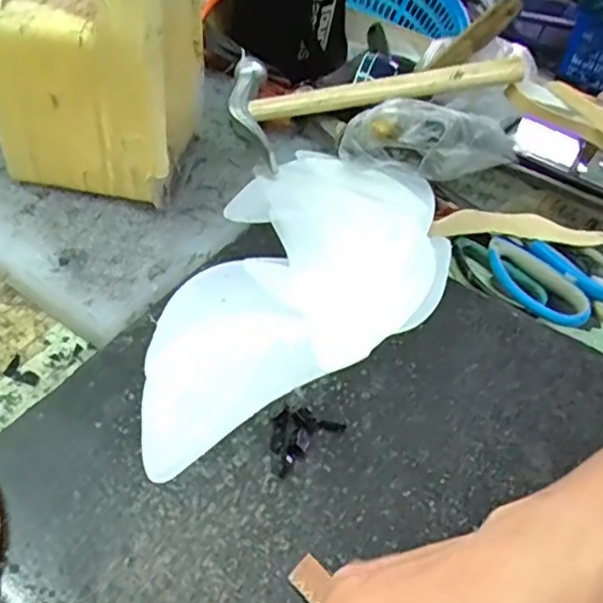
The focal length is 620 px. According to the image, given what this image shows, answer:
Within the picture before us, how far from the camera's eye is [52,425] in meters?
0.320

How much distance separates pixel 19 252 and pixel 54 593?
0.217m

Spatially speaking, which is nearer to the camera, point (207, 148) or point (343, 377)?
point (343, 377)

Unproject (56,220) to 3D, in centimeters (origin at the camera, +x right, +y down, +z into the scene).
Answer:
(-16.6, -5.5, 42.4)

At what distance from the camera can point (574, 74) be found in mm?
2465

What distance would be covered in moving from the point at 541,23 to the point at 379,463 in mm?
1983

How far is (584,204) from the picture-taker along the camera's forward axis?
49.5cm

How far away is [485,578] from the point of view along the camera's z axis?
0.660 ft

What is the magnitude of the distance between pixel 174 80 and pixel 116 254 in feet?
0.462

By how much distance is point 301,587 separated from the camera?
0.279m

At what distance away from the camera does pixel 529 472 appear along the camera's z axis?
1.122ft

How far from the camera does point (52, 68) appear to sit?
1.234ft

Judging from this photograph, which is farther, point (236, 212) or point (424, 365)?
point (236, 212)

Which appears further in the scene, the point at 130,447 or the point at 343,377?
the point at 343,377

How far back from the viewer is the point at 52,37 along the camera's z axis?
0.364 m

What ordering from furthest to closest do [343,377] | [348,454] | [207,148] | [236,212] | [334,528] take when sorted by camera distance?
[207,148], [236,212], [343,377], [348,454], [334,528]

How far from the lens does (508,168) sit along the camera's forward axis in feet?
1.660

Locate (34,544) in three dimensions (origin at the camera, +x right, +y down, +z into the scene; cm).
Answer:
(-11.9, 10.8, 27.8)

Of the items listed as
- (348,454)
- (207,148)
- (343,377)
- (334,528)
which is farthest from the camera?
(207,148)

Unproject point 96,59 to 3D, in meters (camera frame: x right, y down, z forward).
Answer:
(-0.121, -0.143, 0.369)

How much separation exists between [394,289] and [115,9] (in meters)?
0.243

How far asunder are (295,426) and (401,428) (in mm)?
61

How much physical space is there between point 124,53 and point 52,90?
0.189 ft
